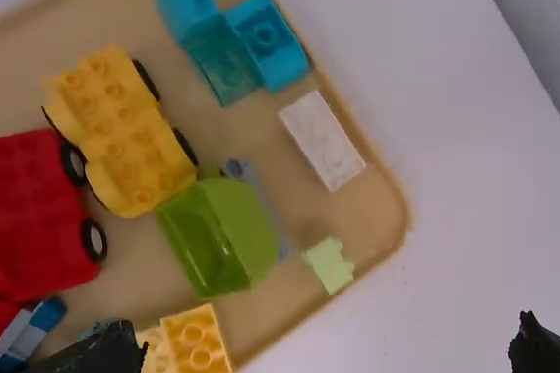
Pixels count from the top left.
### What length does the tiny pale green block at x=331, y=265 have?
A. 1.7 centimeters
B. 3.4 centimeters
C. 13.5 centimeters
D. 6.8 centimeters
B. 3.4 centimeters

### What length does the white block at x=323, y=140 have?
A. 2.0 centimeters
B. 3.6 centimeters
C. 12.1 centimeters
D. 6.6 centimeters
D. 6.6 centimeters

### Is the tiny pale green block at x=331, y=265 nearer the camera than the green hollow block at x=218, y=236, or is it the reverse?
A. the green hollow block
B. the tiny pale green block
A. the green hollow block

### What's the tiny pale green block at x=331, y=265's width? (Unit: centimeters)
2.2 centimeters

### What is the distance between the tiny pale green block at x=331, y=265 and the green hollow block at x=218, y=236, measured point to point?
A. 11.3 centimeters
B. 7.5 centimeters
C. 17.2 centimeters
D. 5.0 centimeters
B. 7.5 centimeters

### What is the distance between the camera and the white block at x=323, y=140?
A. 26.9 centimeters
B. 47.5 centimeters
A. 26.9 centimeters

